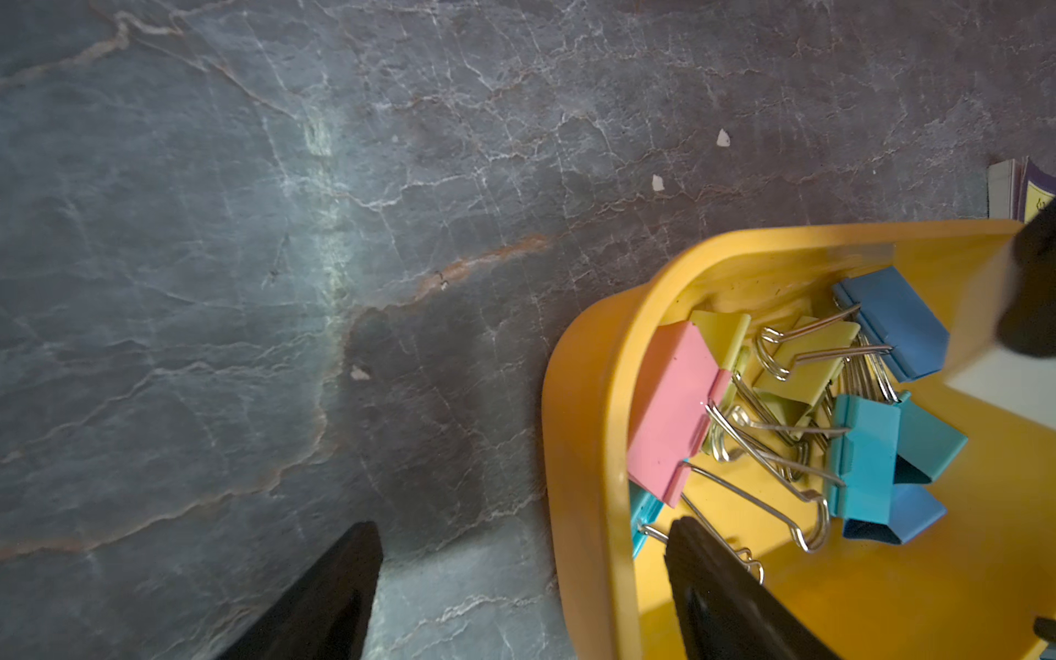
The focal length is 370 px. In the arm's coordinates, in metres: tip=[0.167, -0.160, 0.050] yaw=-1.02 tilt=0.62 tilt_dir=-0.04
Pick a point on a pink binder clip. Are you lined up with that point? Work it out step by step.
Pink binder clip: pixel (683, 379)
Where the gripper would land if it went straight down: (480, 476)
Gap right in the image ≈ 0.063 m
Gap up in the image ≈ 0.034 m
Image right, in the arm's axes = (cos(yaw), sin(yaw)) = (cos(-1.02), sin(-1.02)) = (0.523, -0.852)
Image up, in the arm's axes = (-sin(yaw), cos(yaw)) = (0.852, 0.523)
Move = gap right × image right + gap up × image up = 0.063 × (0.523, -0.852) + 0.034 × (0.852, 0.523) = (0.062, -0.036) m
Target = tip + move = (0.167, -0.160) + (0.062, -0.036) = (0.229, -0.196) m
Distance to move = √(0.062² + (-0.036)²) = 0.072 m
Lined up (within 0.02 m)? 0.072 ≥ 0.02, so no
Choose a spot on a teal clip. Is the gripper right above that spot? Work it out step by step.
Teal clip: pixel (863, 452)
Where the gripper would land if it went straight down: (480, 476)
Gap right in the image ≈ 0.175 m
Gap up in the image ≈ -0.003 m
Image right, in the arm's axes = (cos(yaw), sin(yaw)) = (cos(-1.02), sin(-1.02)) = (0.523, -0.852)
Image up, in the arm's axes = (-sin(yaw), cos(yaw)) = (0.852, 0.523)
Move = gap right × image right + gap up × image up = 0.175 × (0.523, -0.852) + (-0.003) × (0.852, 0.523) = (0.089, -0.151) m
Target = tip + move = (0.167, -0.160) + (0.089, -0.151) = (0.256, -0.311) m
Distance to move = √(0.089² + (-0.151)²) = 0.175 m
Lined up (within 0.02 m)? 0.175 ≥ 0.02, so no
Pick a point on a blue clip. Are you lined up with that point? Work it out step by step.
Blue clip: pixel (896, 319)
Where the gripper would land if it went straight down: (480, 476)
Gap right in the image ≈ 0.190 m
Gap up in the image ≈ 0.055 m
Image right, in the arm's axes = (cos(yaw), sin(yaw)) = (cos(-1.02), sin(-1.02)) = (0.523, -0.852)
Image up, in the arm's axes = (-sin(yaw), cos(yaw)) = (0.852, 0.523)
Move = gap right × image right + gap up × image up = 0.190 × (0.523, -0.852) + 0.055 × (0.852, 0.523) = (0.146, -0.133) m
Target = tip + move = (0.167, -0.160) + (0.146, -0.133) = (0.313, -0.293) m
Distance to move = √(0.146² + (-0.133)²) = 0.197 m
Lined up (within 0.02 m)? 0.197 ≥ 0.02, so no
